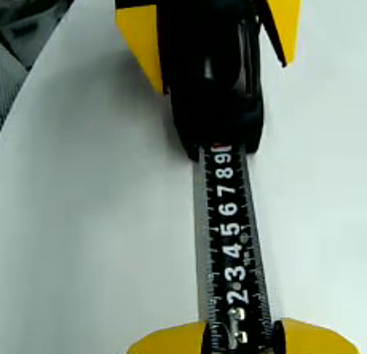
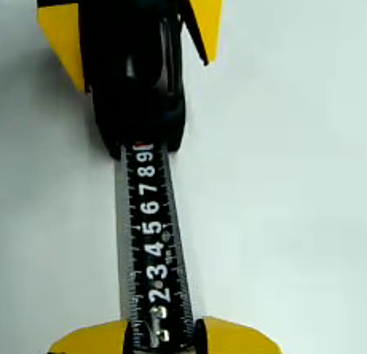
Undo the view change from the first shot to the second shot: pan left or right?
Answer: left
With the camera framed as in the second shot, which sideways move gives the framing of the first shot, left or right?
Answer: left
